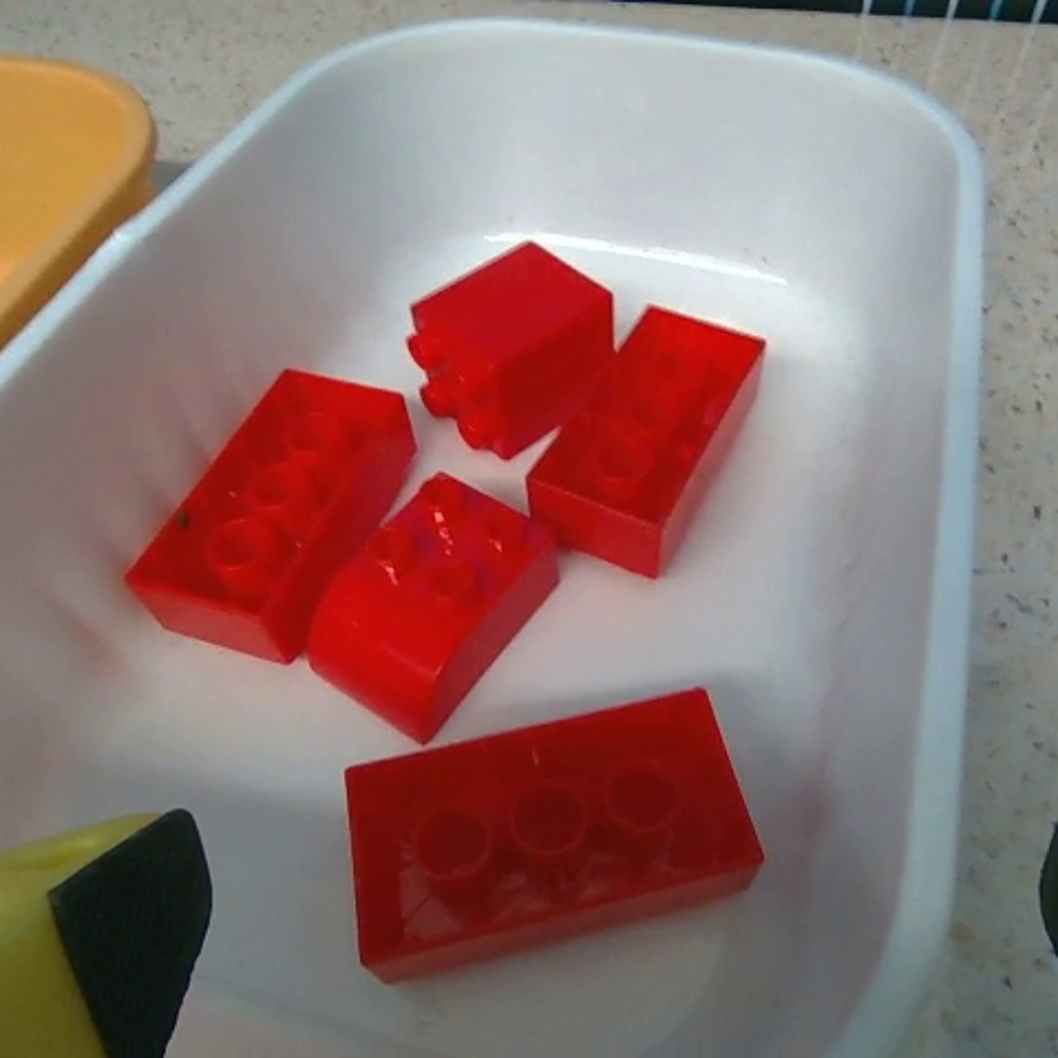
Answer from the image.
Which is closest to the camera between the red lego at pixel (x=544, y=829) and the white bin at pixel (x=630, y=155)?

The red lego

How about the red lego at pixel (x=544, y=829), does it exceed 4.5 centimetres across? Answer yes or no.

No

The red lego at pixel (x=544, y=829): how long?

6.3 centimetres

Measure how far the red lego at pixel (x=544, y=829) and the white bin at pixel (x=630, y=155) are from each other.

17.4 centimetres

